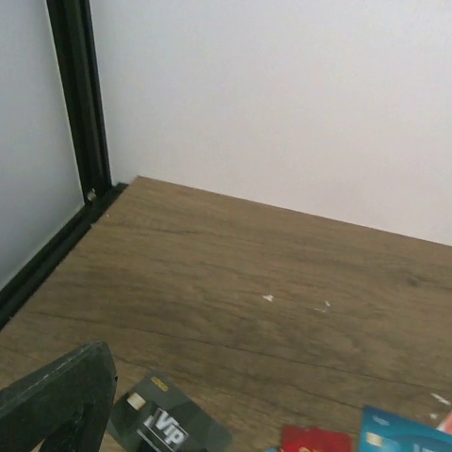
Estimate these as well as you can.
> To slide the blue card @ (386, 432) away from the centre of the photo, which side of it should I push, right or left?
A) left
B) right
A)
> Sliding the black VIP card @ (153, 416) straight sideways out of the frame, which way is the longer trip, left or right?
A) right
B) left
A)
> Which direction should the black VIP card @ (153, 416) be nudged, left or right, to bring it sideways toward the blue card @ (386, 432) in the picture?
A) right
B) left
A)
